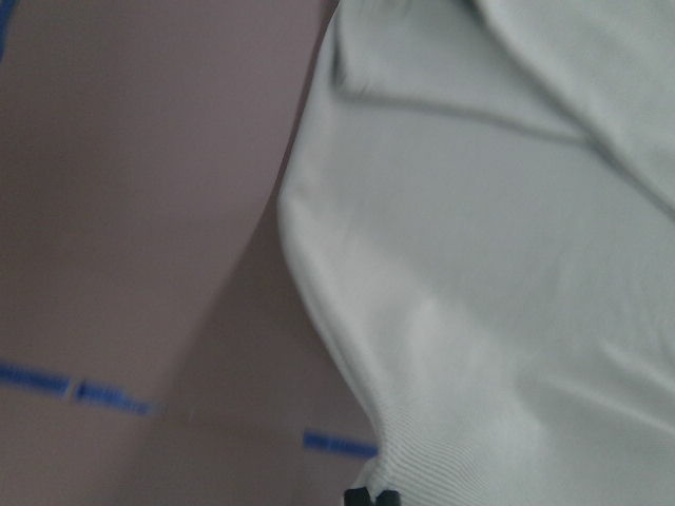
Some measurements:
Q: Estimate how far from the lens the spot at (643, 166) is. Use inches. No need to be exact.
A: The camera is 16 in from the spot at (643, 166).
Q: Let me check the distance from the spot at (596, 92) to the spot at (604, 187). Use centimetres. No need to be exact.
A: roughly 8 cm
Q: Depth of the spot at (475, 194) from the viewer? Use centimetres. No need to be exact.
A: Depth: 36 cm.
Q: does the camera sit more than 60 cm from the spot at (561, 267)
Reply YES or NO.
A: NO
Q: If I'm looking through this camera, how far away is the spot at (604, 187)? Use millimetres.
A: 396 mm or so.
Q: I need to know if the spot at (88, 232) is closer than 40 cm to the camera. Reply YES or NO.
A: YES
